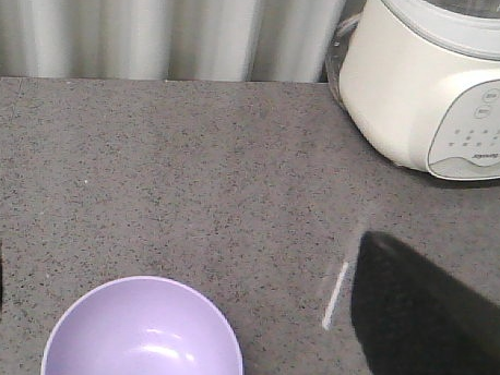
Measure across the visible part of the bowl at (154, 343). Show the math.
Actual size ≈ 13.1 cm
Edges: (46, 343), (238, 343)
Apparent size = 238 - 46 = 192 px
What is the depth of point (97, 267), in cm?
49.1
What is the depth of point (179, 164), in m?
0.608
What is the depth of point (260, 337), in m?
0.451
